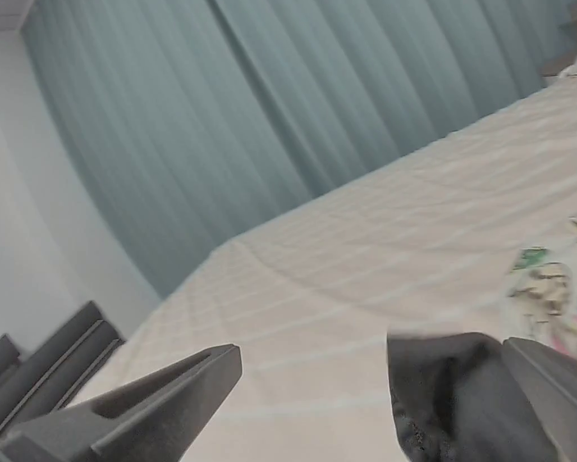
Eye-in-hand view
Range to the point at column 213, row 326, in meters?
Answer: about 0.64 m
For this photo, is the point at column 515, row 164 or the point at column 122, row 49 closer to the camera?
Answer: the point at column 515, row 164
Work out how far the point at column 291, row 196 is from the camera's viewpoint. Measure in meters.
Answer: about 1.57 m
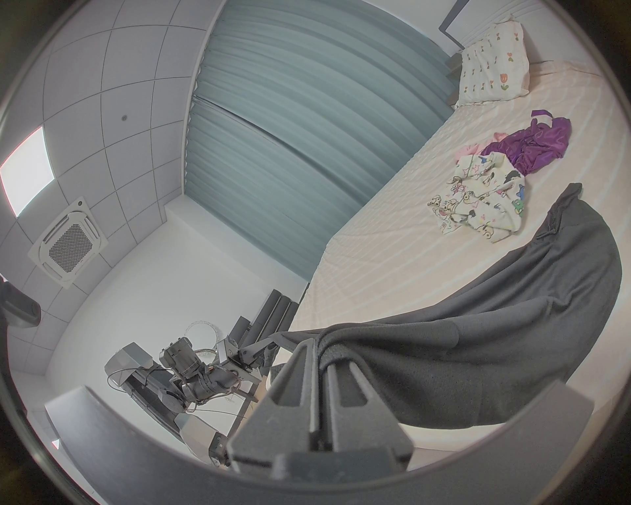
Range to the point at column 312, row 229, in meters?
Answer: about 2.21 m
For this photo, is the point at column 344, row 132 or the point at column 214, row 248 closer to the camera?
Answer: the point at column 344, row 132
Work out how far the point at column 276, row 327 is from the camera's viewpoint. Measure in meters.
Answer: about 2.37 m
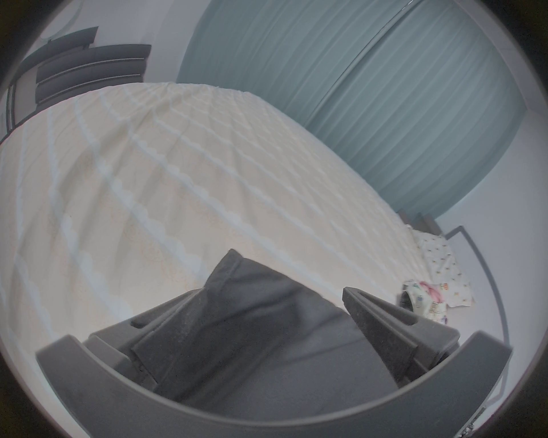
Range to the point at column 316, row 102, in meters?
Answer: about 0.98 m
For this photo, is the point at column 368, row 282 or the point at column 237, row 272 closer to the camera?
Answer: the point at column 237, row 272
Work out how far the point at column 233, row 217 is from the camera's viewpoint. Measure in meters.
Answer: about 0.19 m
